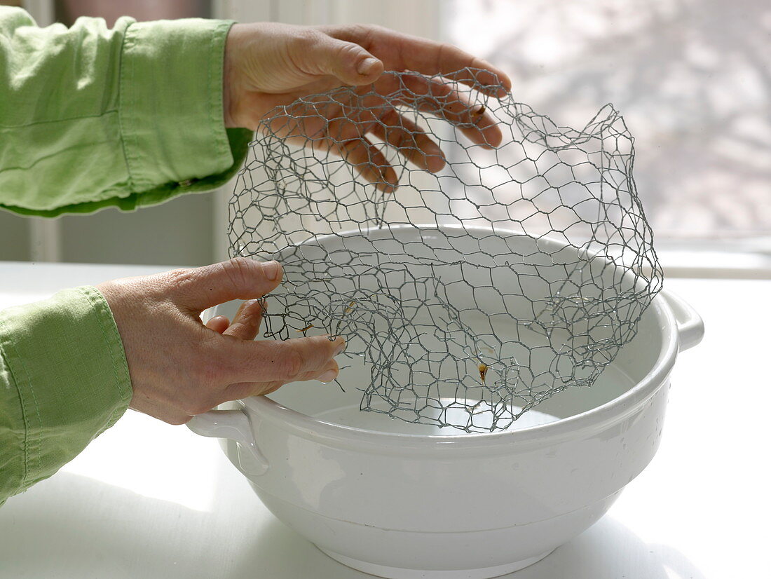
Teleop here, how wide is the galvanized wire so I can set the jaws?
roughly 0.251 meters

